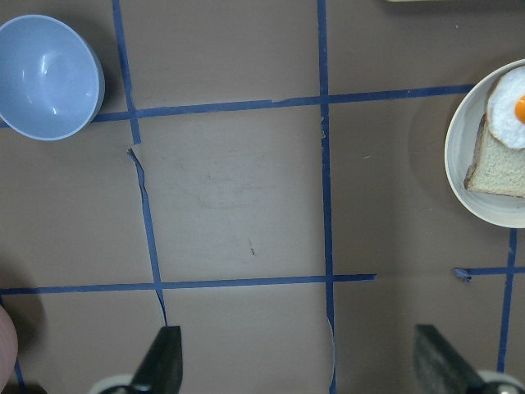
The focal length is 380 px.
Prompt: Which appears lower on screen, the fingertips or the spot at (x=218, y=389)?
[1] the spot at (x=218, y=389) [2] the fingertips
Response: 1

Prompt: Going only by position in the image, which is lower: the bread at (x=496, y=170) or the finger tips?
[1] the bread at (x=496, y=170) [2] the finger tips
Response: 2

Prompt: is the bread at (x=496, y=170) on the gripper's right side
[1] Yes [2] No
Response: 1

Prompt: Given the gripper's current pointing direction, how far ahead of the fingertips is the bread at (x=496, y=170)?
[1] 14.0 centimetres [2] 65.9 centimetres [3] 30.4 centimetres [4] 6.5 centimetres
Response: 3

